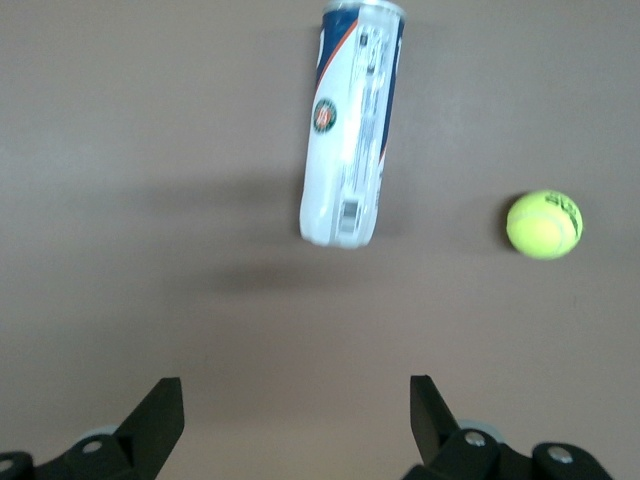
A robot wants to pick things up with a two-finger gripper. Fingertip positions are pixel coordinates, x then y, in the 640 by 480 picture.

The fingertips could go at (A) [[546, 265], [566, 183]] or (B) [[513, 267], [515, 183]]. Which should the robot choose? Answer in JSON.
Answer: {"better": "A", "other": "slips"}

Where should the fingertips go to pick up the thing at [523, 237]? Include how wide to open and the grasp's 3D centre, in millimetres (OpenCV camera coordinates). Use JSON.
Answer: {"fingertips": [[521, 263], [556, 181]], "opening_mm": 89, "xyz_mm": [219, -18, 389]}

